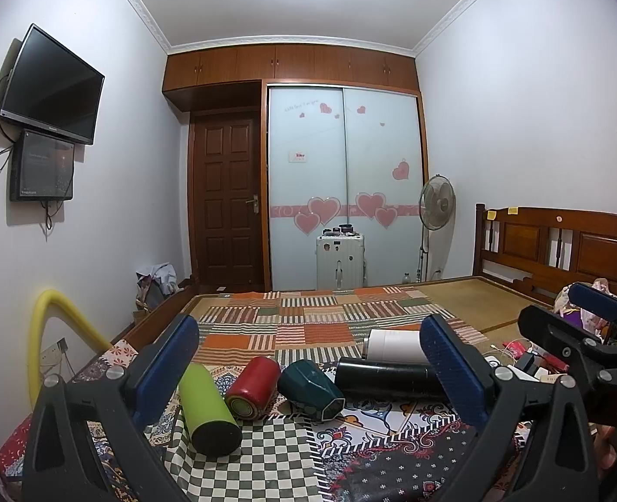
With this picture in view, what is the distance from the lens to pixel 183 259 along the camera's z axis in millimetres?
2862

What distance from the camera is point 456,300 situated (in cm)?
127.0

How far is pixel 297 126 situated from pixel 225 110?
3.586ft

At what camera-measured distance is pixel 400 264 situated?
246.7 centimetres

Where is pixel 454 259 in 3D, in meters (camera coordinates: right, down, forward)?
(1.238, 0.081, 2.030)

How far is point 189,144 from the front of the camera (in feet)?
8.793

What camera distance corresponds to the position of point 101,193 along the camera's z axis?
50.72 inches

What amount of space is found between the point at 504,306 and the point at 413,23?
7.869ft

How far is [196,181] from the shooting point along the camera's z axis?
276.5cm

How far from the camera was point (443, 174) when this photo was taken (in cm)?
209.3

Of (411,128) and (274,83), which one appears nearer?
(274,83)

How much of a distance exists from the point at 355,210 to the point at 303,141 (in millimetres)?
782

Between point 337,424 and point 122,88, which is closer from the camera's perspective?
point 337,424

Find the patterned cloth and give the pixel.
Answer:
[266, 473]

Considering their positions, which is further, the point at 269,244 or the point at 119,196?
the point at 269,244

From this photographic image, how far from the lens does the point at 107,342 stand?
119.7cm

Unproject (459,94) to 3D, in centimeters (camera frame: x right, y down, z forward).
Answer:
(122.1, -124.0, 162.2)

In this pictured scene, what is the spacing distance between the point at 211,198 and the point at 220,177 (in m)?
0.250
